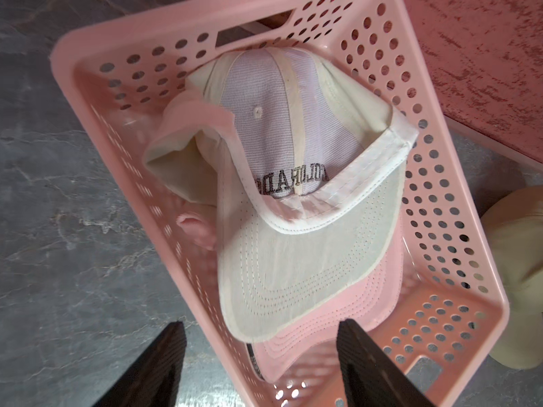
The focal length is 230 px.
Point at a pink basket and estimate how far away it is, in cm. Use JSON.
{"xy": [122, 62], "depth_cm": 13.0}
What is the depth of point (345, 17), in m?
0.223
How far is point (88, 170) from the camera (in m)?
0.180
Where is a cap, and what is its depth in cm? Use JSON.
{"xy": [276, 130], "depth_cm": 17.3}
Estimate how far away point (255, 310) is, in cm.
15.1
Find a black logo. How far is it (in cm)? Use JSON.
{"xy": [269, 187], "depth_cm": 17.4}
